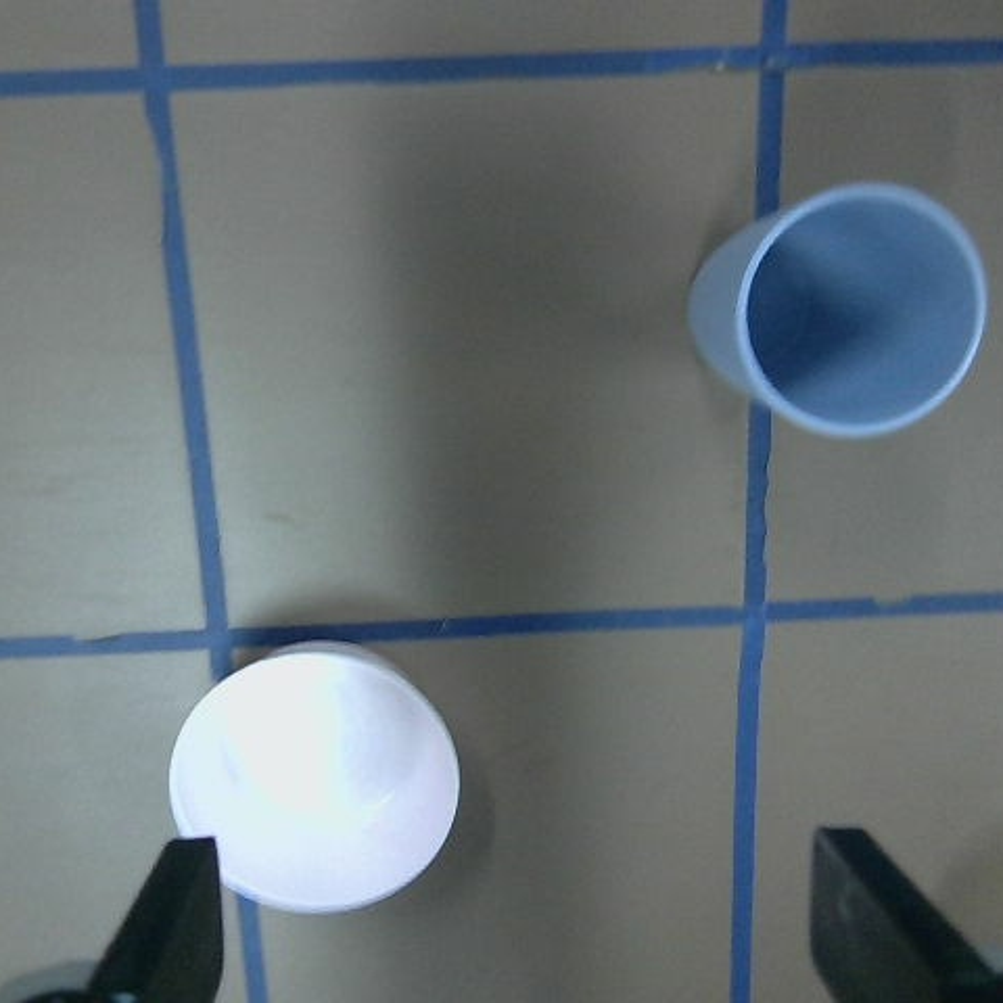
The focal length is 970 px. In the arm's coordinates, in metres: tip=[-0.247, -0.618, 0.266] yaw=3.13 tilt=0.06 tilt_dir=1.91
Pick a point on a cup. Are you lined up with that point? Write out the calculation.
Cup: pixel (838, 312)
Spot straight below the gripper: (453, 533)
Error right in the image ≈ 0.150 m
Error up in the image ≈ 0.092 m
Image right, in the arm's axes = (cos(yaw), sin(yaw)) = (cos(3.13), sin(3.13)) = (-1.000, 0.012)
Image up, in the arm's axes = (-sin(yaw), cos(yaw)) = (-0.012, -1.000)
Move = error right × image right + error up × image up = 0.150 × (-1.000, 0.012) + 0.092 × (-0.012, -1.000) = (-0.151, -0.090) m
Target = tip + move = (-0.247, -0.618) + (-0.151, -0.090) = (-0.398, -0.708) m
Distance to move = √((-0.151)² + (-0.090)²) = 0.176 m
Lined up (within 0.02 m)? 0.176 ≥ 0.02, so no
